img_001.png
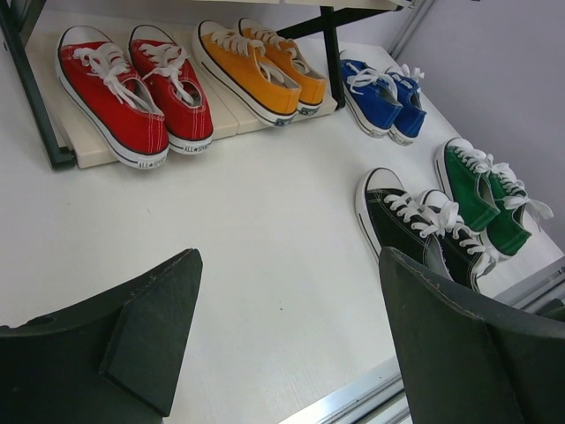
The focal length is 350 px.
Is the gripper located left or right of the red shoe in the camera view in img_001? Right
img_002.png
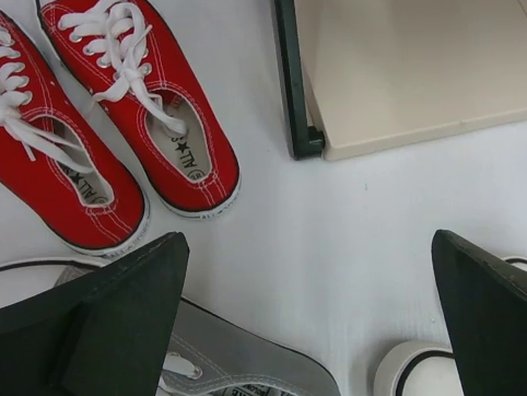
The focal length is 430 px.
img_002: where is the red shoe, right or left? Left
